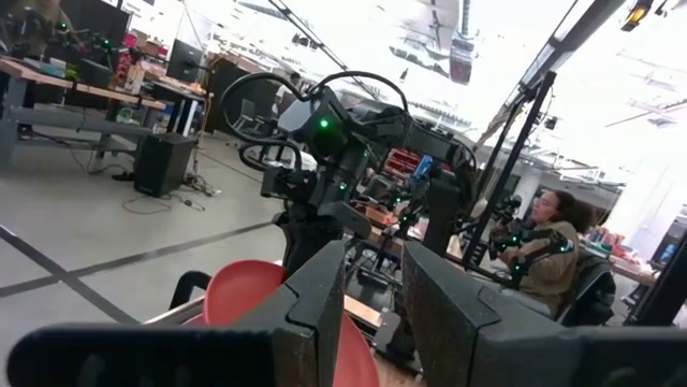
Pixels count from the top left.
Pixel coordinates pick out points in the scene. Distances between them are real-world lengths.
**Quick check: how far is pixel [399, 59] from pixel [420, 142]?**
Approximately 214.5in.

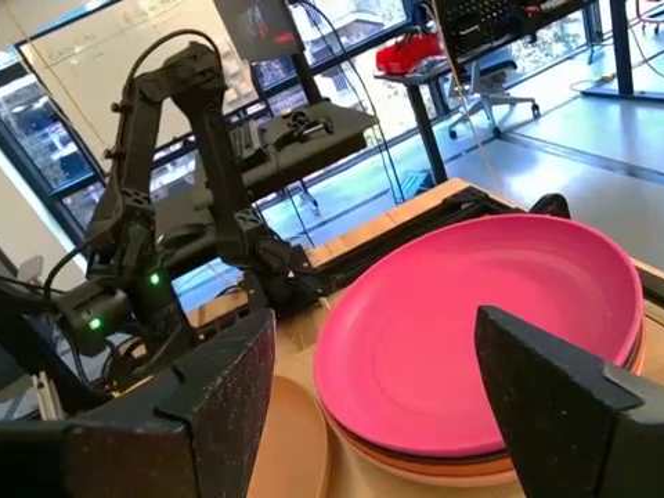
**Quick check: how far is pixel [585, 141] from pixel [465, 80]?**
Approximately 40.9in.

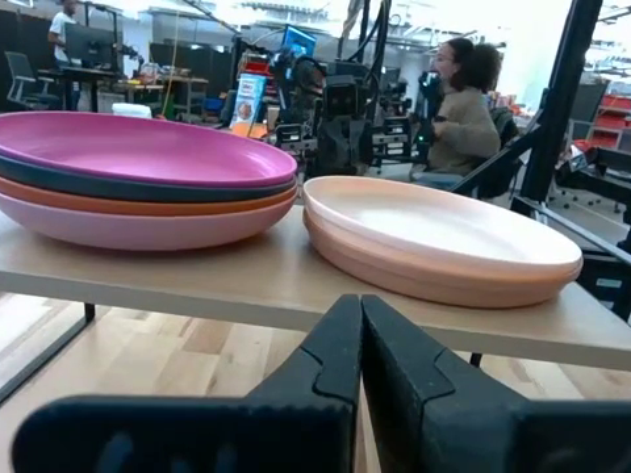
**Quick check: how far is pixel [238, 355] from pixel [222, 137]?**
Approximately 8.4in.

